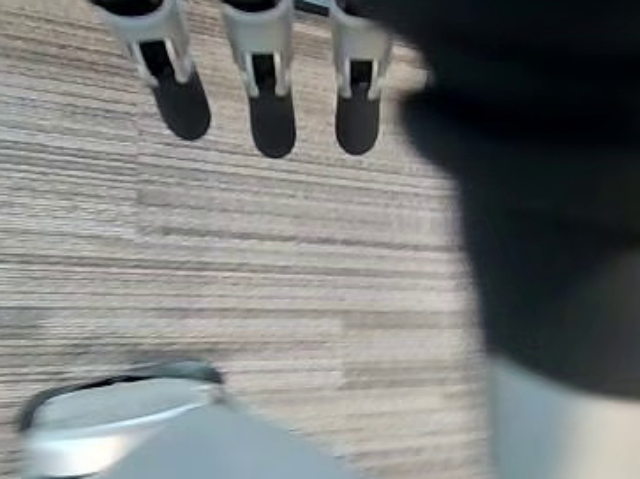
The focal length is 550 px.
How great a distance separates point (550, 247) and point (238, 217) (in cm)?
59.4

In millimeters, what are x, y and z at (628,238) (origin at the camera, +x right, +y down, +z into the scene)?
(38, 0, 69)

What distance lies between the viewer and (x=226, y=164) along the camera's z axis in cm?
66.9

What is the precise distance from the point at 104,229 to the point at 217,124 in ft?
0.60

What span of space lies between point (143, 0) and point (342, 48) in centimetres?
5.9

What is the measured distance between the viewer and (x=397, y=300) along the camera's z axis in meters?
0.69

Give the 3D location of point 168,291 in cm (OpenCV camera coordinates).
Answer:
(-16.6, 5.8, 60.4)

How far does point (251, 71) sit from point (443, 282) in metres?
0.60

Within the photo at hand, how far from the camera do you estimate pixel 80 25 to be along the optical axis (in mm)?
654

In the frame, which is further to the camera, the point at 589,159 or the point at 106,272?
the point at 106,272

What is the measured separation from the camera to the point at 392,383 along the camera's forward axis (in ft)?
2.16

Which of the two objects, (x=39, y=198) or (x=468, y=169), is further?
(x=39, y=198)

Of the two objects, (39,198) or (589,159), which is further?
(39,198)

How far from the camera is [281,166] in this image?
0.69 metres

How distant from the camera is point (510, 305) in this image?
83 millimetres

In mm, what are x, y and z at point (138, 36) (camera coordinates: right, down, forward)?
(-41, -45, 133)

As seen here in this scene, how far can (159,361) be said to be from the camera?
0.58m

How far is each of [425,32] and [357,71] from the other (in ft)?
0.34

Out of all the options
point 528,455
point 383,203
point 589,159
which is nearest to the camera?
point 589,159

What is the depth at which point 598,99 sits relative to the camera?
0.200ft

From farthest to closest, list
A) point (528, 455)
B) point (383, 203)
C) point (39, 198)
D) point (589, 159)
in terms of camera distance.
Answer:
point (383, 203), point (39, 198), point (528, 455), point (589, 159)

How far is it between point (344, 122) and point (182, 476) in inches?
5.89

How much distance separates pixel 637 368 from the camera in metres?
0.08
